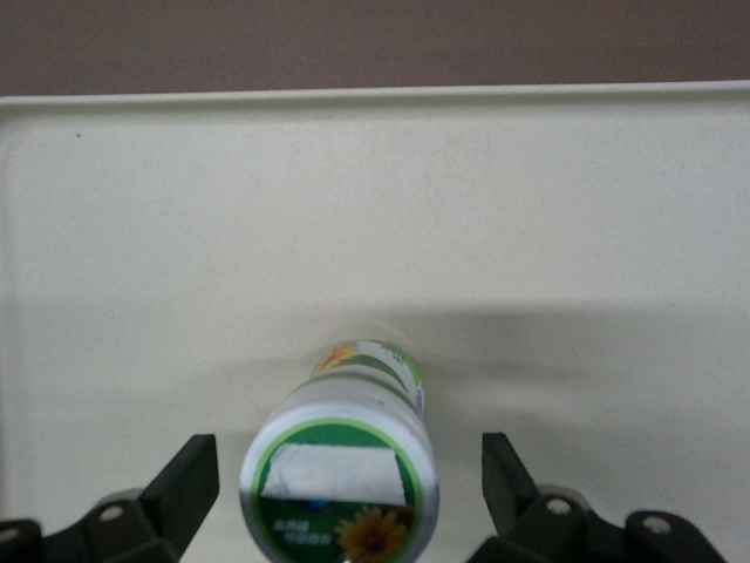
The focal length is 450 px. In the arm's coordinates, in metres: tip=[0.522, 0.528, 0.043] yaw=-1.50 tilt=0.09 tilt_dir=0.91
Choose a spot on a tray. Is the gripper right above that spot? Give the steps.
Tray: pixel (545, 241)
Going straight down, the gripper lands at: (352, 437)
Error right in the image ≈ 0.078 m
Error up in the image ≈ 0.067 m
Image right, in the arm's axes = (cos(yaw), sin(yaw)) = (cos(-1.50), sin(-1.50)) = (0.071, -0.997)
Image up, in the arm's axes = (-sin(yaw), cos(yaw)) = (0.997, 0.071)
Move = error right · image right + error up · image up = 0.078 · (0.071, -0.997) + 0.067 · (0.997, 0.071) = (0.072, -0.073) m
New position = tip + move = (0.522, 0.528) + (0.072, -0.073) = (0.594, 0.455) m
Length of the move = √(0.072² + (-0.073)²) = 0.103 m
Lined up (within 0.02 m)? 0.103 ≥ 0.02, so no
